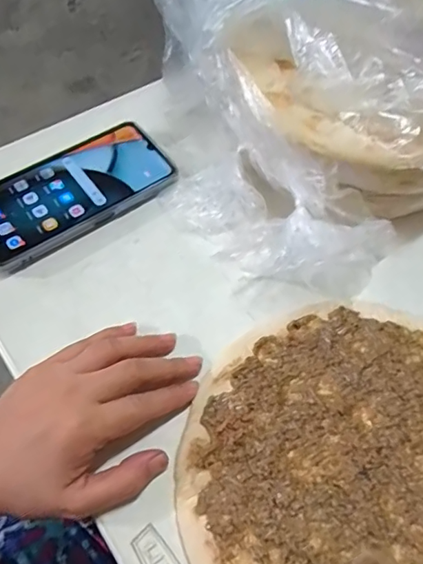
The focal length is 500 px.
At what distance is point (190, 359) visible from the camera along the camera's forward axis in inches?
13.54

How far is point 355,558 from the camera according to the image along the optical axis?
28.4 centimetres

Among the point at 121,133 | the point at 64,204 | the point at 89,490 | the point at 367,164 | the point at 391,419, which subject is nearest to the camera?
the point at 89,490

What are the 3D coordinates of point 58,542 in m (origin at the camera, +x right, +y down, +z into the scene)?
(-0.138, 0.234, 0.440)

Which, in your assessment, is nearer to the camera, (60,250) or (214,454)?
(214,454)

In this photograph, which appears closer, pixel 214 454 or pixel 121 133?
pixel 214 454

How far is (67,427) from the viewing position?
0.285m

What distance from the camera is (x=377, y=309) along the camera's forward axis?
0.372 m

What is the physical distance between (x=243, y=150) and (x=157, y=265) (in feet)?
0.423

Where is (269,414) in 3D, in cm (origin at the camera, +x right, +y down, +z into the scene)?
(3.8, 8.8, 32.8)

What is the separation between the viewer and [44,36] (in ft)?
5.039

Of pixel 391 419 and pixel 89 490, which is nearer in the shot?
pixel 89 490

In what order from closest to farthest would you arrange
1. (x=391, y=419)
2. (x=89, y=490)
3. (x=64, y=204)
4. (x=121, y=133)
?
(x=89, y=490)
(x=391, y=419)
(x=64, y=204)
(x=121, y=133)

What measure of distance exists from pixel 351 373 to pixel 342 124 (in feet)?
0.610

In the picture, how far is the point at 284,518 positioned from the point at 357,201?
0.780 feet

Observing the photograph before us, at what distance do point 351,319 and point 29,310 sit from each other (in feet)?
0.786

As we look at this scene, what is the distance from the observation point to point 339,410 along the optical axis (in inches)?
13.02

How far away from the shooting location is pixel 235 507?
29.8 cm

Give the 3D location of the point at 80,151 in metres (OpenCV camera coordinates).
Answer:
(-0.112, -0.112, 0.429)

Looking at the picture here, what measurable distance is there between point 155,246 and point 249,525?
217mm

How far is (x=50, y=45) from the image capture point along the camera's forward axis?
5.078 ft

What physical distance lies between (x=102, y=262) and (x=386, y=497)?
0.262 m

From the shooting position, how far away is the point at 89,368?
1.034 feet
